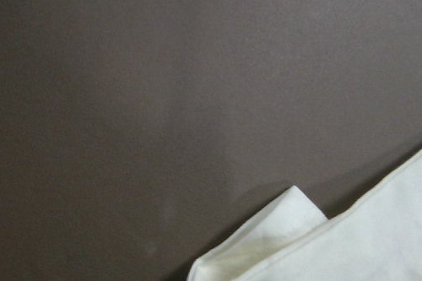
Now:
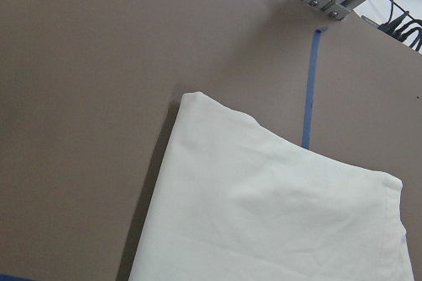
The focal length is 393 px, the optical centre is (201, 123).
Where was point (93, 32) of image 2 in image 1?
out of view
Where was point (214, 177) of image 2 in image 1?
out of view
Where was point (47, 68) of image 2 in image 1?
out of view
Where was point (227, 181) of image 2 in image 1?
out of view
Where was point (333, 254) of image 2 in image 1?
out of view
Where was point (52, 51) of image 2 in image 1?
out of view
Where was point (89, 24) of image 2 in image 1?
out of view
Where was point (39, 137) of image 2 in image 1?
out of view
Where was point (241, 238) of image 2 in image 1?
out of view
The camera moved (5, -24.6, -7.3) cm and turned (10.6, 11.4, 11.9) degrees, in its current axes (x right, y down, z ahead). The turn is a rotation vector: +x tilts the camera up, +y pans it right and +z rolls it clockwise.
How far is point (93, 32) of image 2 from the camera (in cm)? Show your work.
Same point in image 1: out of view, so can't triangulate
Estimated depth ≈ 35.4 cm
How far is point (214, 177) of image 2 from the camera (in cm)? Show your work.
Same point in image 1: out of view, so can't triangulate
Estimated depth ≈ 36.6 cm
